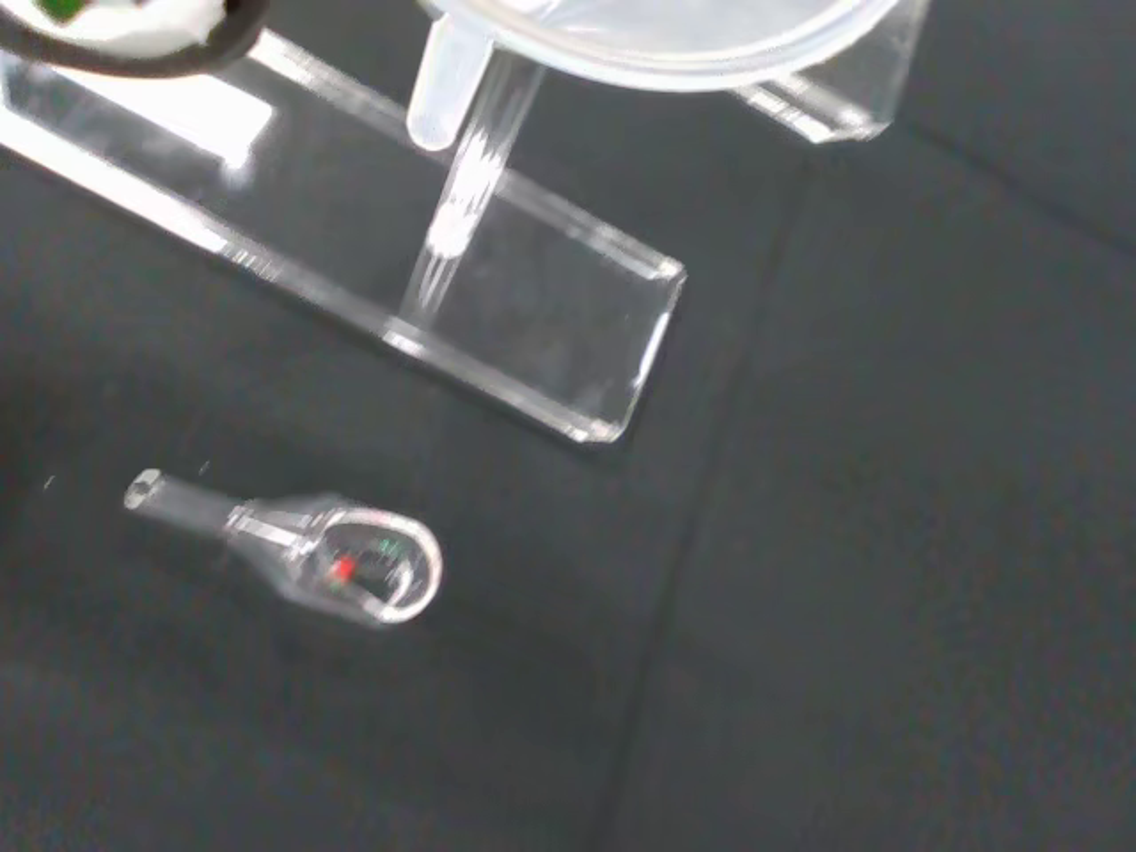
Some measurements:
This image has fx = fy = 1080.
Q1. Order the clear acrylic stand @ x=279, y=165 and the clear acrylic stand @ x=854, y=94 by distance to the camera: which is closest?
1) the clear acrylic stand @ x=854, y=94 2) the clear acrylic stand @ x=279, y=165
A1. 1

